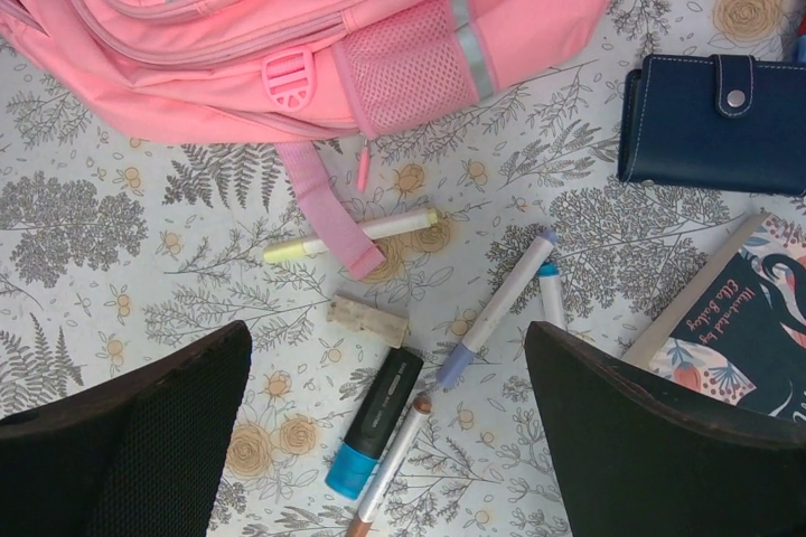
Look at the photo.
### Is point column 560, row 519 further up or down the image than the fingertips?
Down.

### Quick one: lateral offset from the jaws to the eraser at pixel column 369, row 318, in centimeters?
Left 1.4 centimeters.

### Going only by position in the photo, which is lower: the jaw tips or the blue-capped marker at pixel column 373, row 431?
The blue-capped marker at pixel column 373, row 431.

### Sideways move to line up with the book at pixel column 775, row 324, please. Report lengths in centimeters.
Right 22.0 centimeters.

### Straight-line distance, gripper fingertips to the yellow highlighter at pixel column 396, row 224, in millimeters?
Roughly 180 millimeters.

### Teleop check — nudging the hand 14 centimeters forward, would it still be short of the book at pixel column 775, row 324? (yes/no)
No.

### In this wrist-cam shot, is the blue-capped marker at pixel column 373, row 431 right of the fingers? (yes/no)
No.

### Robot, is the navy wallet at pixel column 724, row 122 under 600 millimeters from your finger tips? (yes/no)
Yes.

